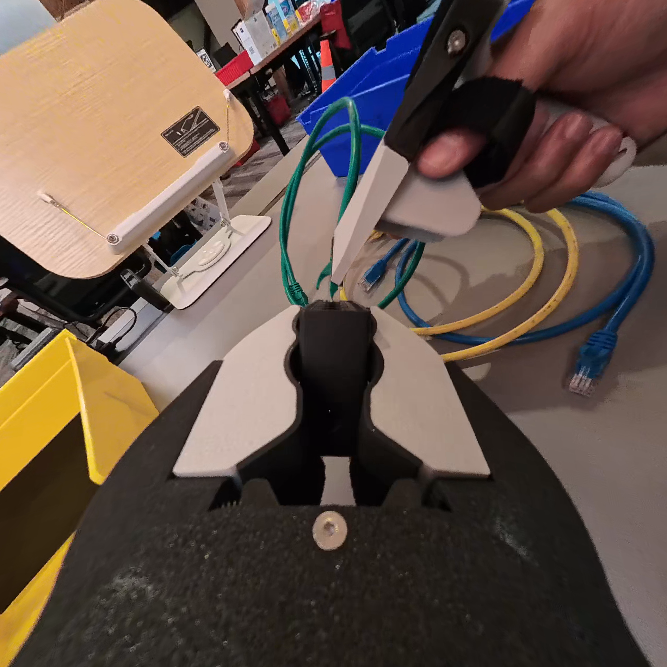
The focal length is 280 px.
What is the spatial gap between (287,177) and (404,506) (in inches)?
26.92

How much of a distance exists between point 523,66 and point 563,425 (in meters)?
0.165

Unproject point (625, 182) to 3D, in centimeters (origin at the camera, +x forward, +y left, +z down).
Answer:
(22.0, -22.7, -11.7)

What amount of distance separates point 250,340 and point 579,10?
0.550 feet

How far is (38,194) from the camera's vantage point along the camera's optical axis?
33.4 centimetres

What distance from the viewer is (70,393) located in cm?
33.8

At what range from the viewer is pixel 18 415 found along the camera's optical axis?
1.032ft

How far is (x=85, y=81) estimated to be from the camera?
0.356 m

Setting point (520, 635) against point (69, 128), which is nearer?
point (520, 635)

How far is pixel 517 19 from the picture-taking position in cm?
31.9

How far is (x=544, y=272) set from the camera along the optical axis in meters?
0.208

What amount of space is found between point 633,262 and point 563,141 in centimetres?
11.2

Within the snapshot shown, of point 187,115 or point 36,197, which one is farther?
point 187,115

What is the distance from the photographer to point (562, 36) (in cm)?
10.5

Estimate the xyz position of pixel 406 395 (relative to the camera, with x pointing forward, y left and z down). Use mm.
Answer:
(81, -21, 18)

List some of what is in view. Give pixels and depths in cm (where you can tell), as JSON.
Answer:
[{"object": "tilted wooden stand", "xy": [99, 123], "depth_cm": 36.1}, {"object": "blue bin", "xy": [363, 90]}, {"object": "black switch", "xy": [335, 361], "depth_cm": 9.5}, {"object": "loose blue plug", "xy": [590, 361], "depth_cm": 15.1}]

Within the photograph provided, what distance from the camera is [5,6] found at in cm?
376.3
